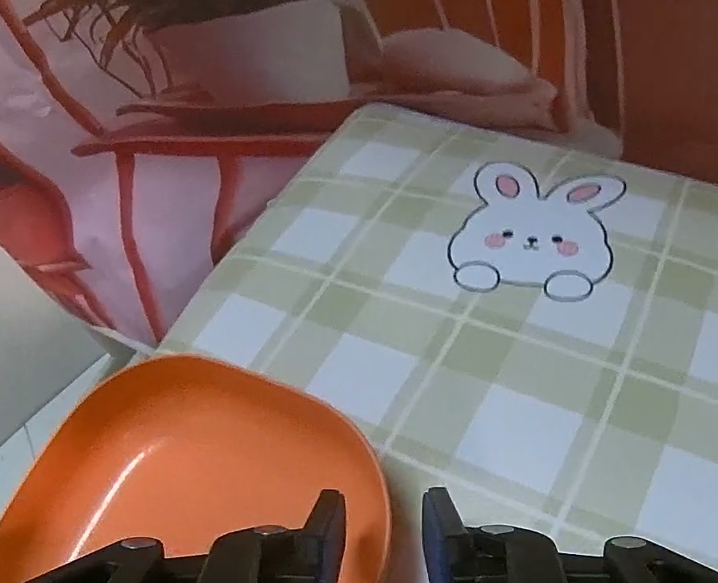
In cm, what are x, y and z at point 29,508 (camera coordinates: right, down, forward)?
(-12.2, 7.6, 18.8)

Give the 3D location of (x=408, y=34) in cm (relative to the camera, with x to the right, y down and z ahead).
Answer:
(2.6, -14.4, 31.5)

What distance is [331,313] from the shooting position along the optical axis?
259mm

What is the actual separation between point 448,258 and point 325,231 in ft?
0.22

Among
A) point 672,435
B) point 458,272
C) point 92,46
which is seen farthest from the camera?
point 92,46

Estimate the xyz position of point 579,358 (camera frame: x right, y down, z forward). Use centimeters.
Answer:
(8.1, 2.4, 21.3)

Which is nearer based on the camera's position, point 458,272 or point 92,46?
point 458,272

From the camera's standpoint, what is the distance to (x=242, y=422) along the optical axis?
20.3 centimetres

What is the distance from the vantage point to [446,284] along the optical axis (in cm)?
25.3

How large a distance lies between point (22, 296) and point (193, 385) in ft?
2.72

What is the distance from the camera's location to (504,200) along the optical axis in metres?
0.28

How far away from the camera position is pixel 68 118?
1.574 ft

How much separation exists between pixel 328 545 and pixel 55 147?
1.795ft

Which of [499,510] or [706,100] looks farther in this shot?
[706,100]

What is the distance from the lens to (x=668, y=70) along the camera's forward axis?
10.17 inches

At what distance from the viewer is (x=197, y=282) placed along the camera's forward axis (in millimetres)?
551

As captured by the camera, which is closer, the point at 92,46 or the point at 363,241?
the point at 363,241

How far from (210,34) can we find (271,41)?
43mm

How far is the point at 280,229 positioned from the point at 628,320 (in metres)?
0.17

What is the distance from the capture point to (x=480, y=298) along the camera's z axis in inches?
9.60

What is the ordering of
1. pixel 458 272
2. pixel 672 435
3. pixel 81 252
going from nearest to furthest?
1. pixel 672 435
2. pixel 458 272
3. pixel 81 252

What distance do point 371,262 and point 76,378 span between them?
37.01 inches

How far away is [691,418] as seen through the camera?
18.4cm
